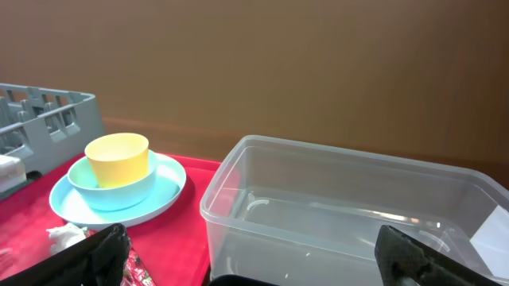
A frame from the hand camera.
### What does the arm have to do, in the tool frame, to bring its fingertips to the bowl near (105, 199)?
Shift 187 mm left, 129 mm down and 192 mm forward.

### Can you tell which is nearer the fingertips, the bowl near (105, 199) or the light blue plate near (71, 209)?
The nearer one: the bowl.

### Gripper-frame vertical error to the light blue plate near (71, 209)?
It's 156 mm down in the gripper's frame.

